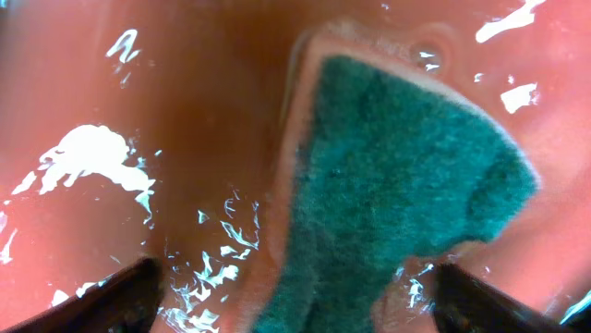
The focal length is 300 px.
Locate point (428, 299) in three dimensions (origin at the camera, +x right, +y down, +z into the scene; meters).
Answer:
(0.041, 0.041, 0.093)

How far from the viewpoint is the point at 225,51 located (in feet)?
0.23

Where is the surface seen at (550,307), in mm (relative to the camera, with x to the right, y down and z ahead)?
(80, 44, 94)

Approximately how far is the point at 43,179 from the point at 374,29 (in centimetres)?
9.4

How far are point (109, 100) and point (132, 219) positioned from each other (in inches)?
1.34

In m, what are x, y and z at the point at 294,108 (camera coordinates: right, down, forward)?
(-0.001, -0.013, 0.068)

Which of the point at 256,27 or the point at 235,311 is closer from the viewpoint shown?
the point at 256,27

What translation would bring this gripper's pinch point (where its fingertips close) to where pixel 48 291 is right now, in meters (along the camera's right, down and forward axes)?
(-0.080, 0.007, 0.001)

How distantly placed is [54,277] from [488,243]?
0.13 metres

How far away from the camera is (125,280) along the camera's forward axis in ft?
0.25

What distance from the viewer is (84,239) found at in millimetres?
89

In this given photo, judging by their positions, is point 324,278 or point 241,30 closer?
point 241,30

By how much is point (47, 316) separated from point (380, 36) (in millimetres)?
89

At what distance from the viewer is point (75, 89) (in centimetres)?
7.2

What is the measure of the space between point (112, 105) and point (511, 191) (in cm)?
10.4

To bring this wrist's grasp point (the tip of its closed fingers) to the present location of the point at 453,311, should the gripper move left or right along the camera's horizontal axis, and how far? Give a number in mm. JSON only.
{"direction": "right", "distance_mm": 44}

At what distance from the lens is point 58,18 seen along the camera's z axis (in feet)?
0.22

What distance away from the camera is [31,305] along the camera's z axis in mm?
98

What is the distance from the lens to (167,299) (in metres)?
0.10

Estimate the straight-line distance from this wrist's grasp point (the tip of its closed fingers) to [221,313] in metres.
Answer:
0.03

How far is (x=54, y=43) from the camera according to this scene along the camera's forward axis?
68mm

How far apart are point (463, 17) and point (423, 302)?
8.1 cm

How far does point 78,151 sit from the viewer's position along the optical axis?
7.8 cm
